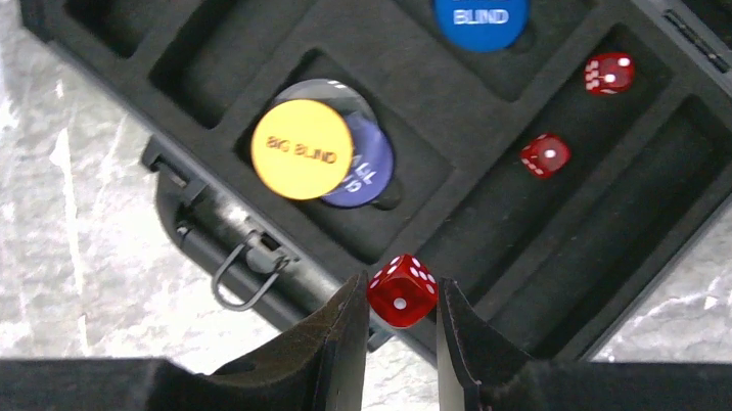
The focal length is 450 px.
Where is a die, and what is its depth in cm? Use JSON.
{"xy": [403, 294], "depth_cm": 14.2}
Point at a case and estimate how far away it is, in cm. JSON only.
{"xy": [387, 57], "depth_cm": 21.3}
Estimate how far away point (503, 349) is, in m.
0.085
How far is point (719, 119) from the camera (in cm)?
22.3
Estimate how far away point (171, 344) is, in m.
0.280
